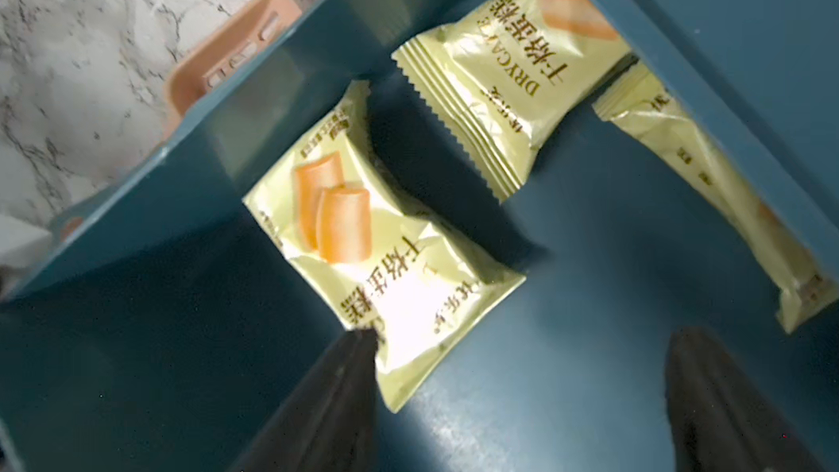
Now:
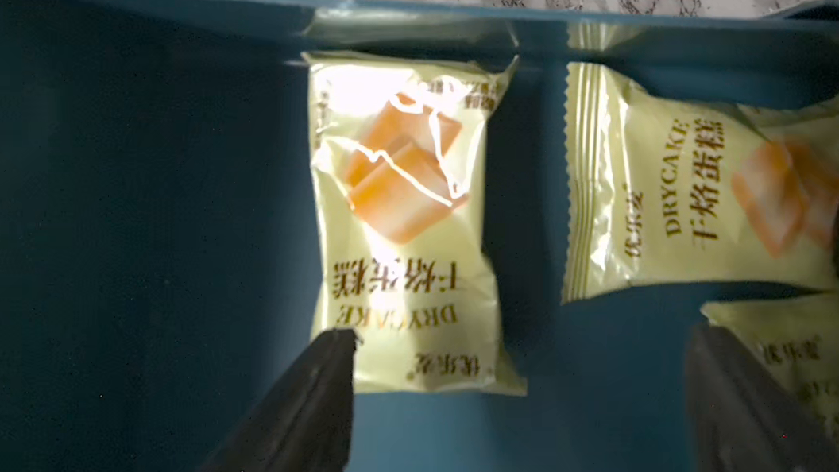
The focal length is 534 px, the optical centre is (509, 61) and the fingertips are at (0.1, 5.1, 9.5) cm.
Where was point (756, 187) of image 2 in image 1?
[563, 9]
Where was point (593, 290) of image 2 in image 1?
[518, 175]
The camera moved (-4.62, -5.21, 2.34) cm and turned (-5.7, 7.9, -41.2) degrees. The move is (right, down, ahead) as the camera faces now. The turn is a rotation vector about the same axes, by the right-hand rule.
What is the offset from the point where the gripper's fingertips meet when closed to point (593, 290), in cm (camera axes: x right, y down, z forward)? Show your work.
Match in image 1: (518, 175)
Lens distortion: small
Corrected for the turn = (518, 175) rotated by (5.7, -7.9, 41.2) degrees = (391, 78)
Parallax in y = 78 − 290 = -212 px
Pixels from centre = 78 − 61 = 17 px
Depth = (focal length × move down − pixels from centre × move ahead) / parallax = (534 × (-5.21) − 17 × 2.34) / (-212) = (-2782.14 − 39.78) / (-212) = -2821.92 / (-212) = 13.3 cm
Right of the camera ≈ 2.1 cm
Down from the camera ≈ 5.3 cm
Offset = (right, down, depth) − fingertips = (2.1, 5.3, 13.3) − (0.1, 5.1, 9.5) = (2.0, 0.2, 3.8) cm
Would closing now pinch that exact spot? no
